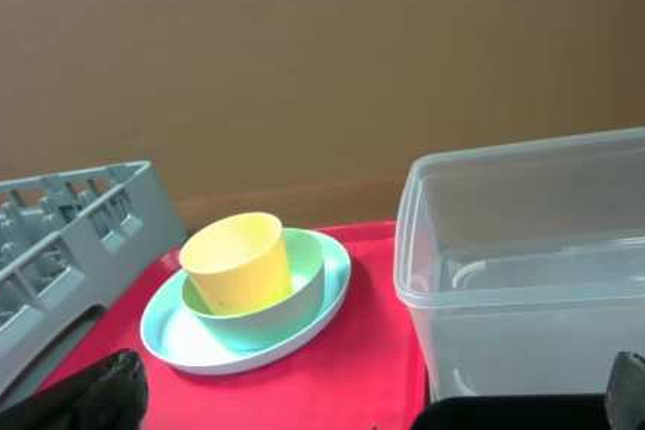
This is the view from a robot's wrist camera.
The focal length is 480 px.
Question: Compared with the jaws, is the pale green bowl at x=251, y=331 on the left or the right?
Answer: left

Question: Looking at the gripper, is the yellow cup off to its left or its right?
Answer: left

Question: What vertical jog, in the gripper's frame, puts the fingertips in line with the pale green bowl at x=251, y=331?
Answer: 6.3 inches down

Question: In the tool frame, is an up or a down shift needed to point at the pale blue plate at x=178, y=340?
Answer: down

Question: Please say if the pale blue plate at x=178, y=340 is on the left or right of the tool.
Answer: left

